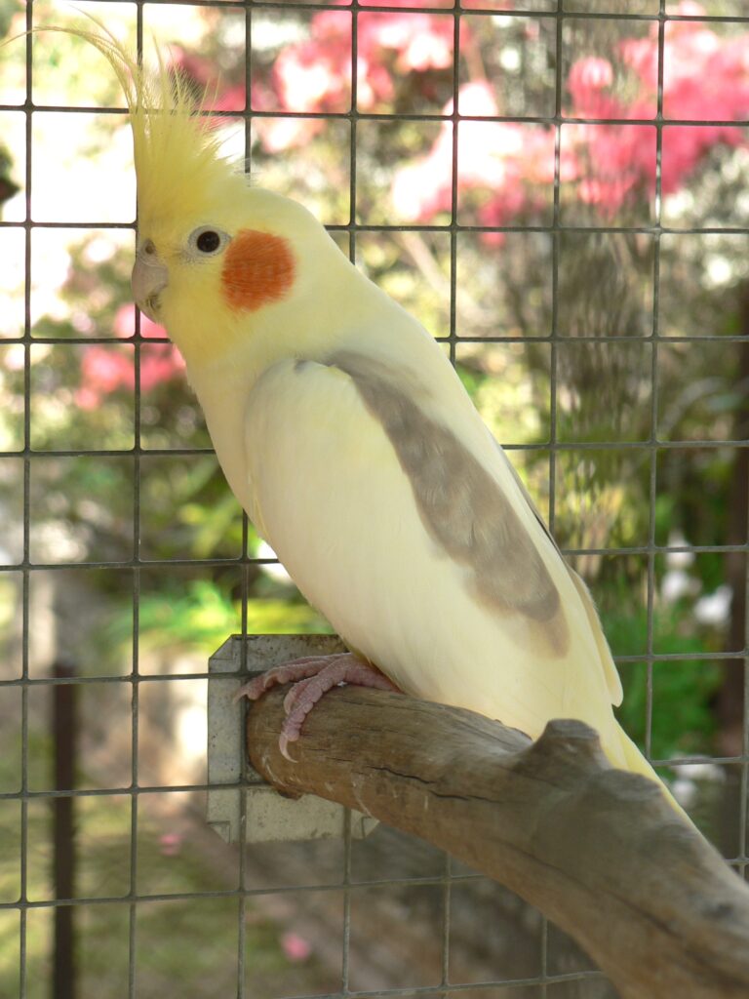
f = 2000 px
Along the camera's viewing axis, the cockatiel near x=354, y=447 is 0.421 m out.
